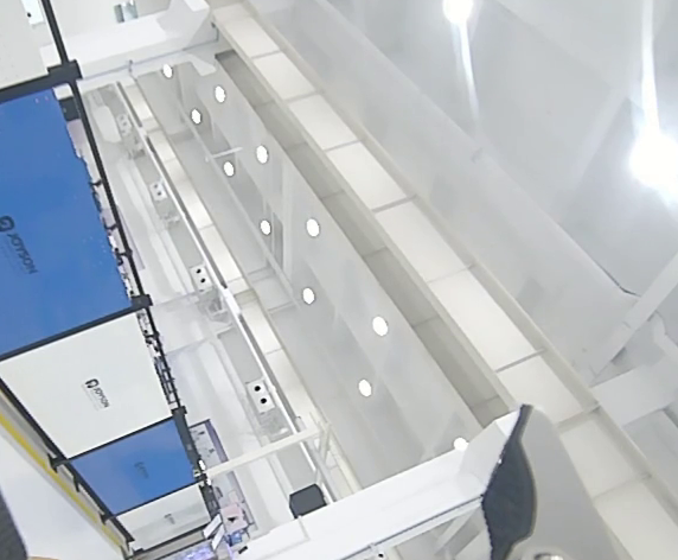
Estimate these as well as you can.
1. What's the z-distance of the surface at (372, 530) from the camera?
5.47 metres
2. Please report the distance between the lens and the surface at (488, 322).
5.96 metres
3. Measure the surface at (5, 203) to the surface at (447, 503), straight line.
4.74 metres
